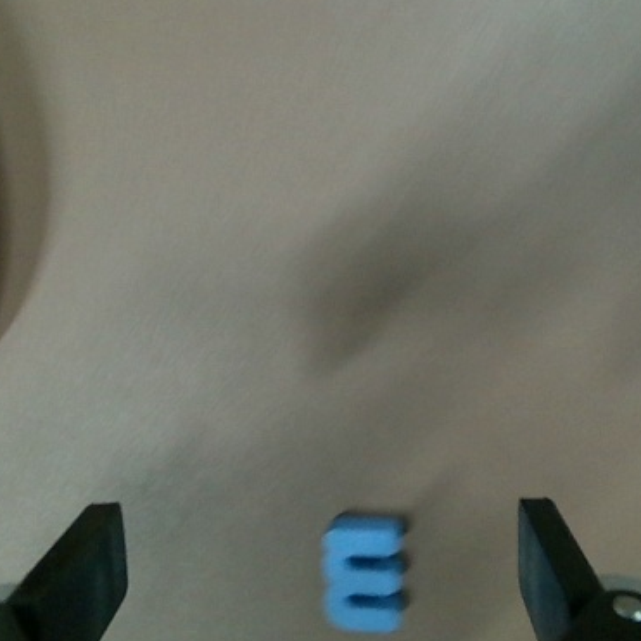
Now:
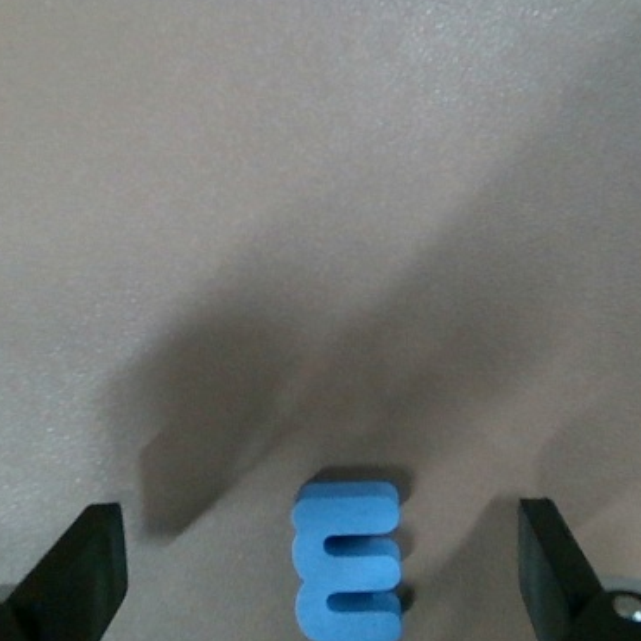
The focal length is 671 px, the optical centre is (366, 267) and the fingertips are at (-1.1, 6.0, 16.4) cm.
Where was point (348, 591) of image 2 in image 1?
[361, 594]
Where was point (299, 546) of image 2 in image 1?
[326, 562]
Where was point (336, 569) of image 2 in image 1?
[352, 579]
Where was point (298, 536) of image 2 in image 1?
[325, 555]
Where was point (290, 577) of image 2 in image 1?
[317, 583]
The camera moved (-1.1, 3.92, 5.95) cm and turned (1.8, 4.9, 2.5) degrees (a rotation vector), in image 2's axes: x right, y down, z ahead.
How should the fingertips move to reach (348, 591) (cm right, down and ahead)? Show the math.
Match in image 1: (361, 594)
Lens distortion: small
Without the rotation = (361, 594) rotated by (-1.8, -4.9, -2.5) degrees = (318, 623)
Shift in y = 623 - 591 = 32 px
Pixels from centre = 623 - 267 = 356 px
Depth = (focal length * move down - pixels from centre * move ahead) / shift = (671 * 3.92 - 356 * 5.95) / 32 = (2630.32 - 2118.2) / 32 = 512.12 / 32 = 16.0 cm
Right of the camera = (x - centre x) * depth / focal length = (348 - 366) * 16.0 / 671 = -0.4 cm
Down from the camera = (y - centre y) * depth / focal length = (591 - 267) * 16.0 / 671 = 7.7 cm
From the fingertips = (right, down, depth) - fingertips = (-0.4, 7.7, 16.0) - (-1.1, 6.0, 16.4) = (0.7, 1.7, -0.4) cm
Between the fingers? maybe
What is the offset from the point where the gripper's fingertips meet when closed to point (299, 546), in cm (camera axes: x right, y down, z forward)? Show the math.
Match in image 1: (326, 562)
Lens distortion: small
Without the rotation = (326, 562) rotated by (-1.8, -4.9, -2.5) degrees = (281, 593)
Shift in y = 593 - 546 = 47 px
Pixels from centre = 593 - 267 = 326 px
Depth = (focal length * move down - pixels from centre * move ahead) / shift = (671 * 3.92 - 326 * 5.95) / 47 = (2630.32 - 1939.7) / 47 = 690.62 / 47 = 14.7 cm
Right of the camera = (x - centre x) * depth / focal length = (299 - 366) * 14.7 / 671 = -1.5 cm
Down from the camera = (y - centre y) * depth / focal length = (546 - 267) * 14.7 / 671 = 6.1 cm
From the fingertips = (right, down, depth) - fingertips = (-1.5, 6.1, 14.7) - (-1.1, 6.0, 16.4) = (-0.4, 0.1, -1.7) cm
Between the fingers? yes
